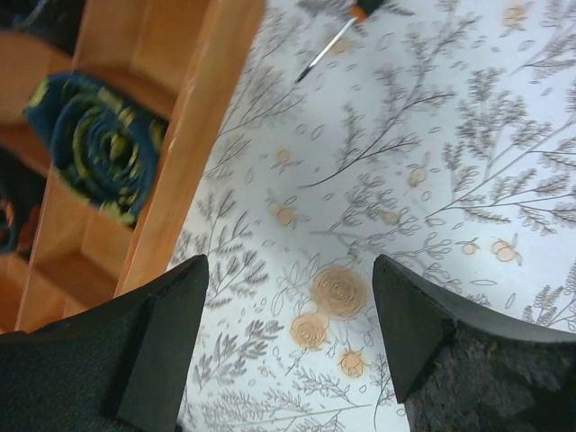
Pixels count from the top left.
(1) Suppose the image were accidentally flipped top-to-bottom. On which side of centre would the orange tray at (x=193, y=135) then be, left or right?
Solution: Left.
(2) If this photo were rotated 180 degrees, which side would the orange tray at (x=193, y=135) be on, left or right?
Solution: Right.
